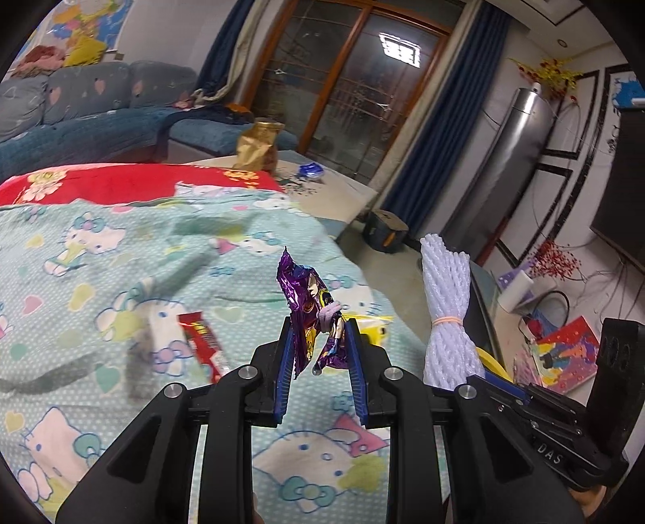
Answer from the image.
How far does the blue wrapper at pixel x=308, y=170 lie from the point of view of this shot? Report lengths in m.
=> Looks like 1.23 meters.
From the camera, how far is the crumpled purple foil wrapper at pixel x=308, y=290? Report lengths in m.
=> It's 0.12 meters away.
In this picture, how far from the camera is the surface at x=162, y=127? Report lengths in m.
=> The camera is 1.45 meters from the surface at x=162, y=127.
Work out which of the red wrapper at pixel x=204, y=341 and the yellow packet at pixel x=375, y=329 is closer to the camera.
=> It looks like the red wrapper is nearer.
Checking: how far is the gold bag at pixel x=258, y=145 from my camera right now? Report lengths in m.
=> I'd estimate 0.89 meters.
